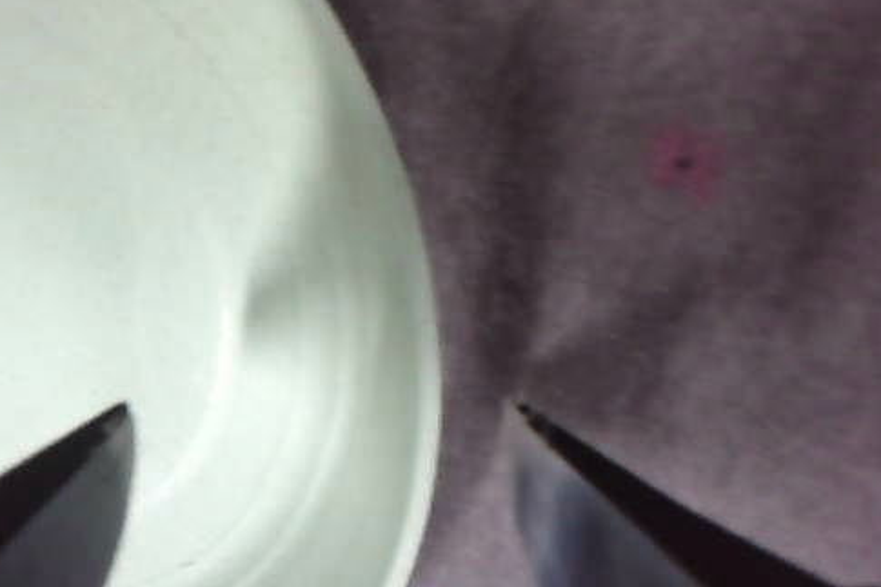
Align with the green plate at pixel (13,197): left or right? left
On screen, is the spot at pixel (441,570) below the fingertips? yes
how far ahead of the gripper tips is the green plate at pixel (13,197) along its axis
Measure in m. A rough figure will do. about 0.05 m
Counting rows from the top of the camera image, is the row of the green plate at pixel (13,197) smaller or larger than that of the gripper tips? smaller
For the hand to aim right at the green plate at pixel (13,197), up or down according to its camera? up
